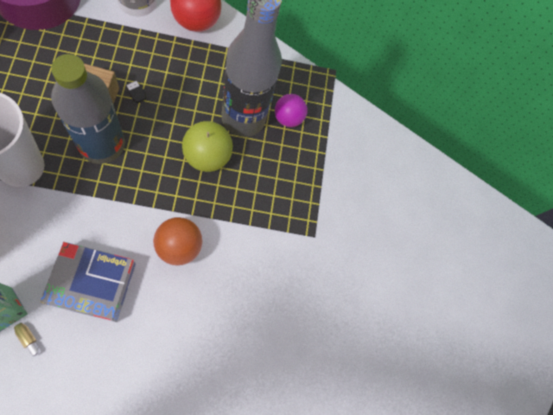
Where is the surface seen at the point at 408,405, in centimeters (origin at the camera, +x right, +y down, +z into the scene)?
(15.5, 23.3, 58.6)

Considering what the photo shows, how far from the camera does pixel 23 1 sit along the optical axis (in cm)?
61.5

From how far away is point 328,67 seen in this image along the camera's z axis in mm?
1088

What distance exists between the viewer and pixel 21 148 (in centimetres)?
51.2

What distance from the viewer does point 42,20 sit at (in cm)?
64.4

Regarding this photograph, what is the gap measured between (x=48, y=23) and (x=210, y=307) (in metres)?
0.433

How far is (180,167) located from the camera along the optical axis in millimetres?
632

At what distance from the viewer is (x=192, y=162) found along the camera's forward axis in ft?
1.965

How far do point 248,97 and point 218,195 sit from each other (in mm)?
136

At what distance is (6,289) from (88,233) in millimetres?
106

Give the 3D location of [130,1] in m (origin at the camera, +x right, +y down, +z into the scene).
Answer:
(-0.196, -0.276, 0.659)

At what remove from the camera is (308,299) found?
606mm

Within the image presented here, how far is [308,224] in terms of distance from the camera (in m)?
0.634

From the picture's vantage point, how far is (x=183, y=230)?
552 mm

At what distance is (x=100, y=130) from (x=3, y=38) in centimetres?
24.4

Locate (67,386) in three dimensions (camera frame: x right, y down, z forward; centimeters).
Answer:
(-22.9, 19.6, 53.8)
